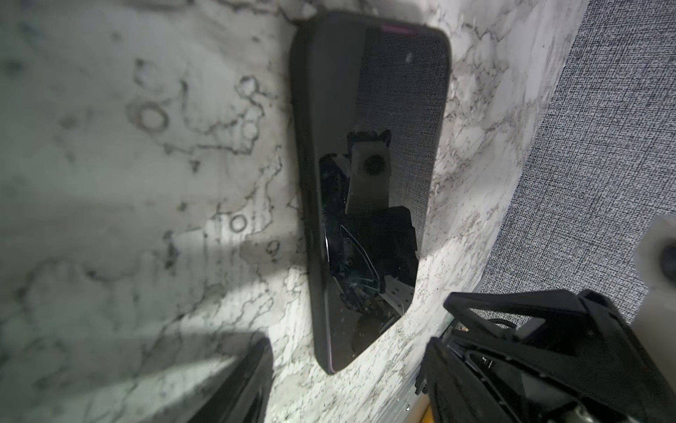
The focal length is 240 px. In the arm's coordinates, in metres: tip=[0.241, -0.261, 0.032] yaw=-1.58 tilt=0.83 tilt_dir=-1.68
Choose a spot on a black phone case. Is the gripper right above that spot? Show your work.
Black phone case: pixel (311, 183)
Spot straight below the gripper: (306, 317)
Offset right in the image ≈ 0.006 m
Offset up in the image ≈ 0.060 m
Image right, in the arm's axes = (cos(yaw), sin(yaw)) = (cos(-1.58), sin(-1.58)) = (-0.009, -1.000)
Image up, in the arm's axes = (-sin(yaw), cos(yaw)) = (1.000, -0.009)
Move = offset right × image right + offset up × image up = 0.006 × (-0.009, -1.000) + 0.060 × (1.000, -0.009) = (0.060, -0.007) m
Goal = tip + move = (0.241, -0.261) + (0.060, -0.007) = (0.301, -0.268) m
Distance to move = √(0.060² + (-0.007)²) = 0.060 m
Lined up (within 0.02 m)? 0.060 ≥ 0.02, so no
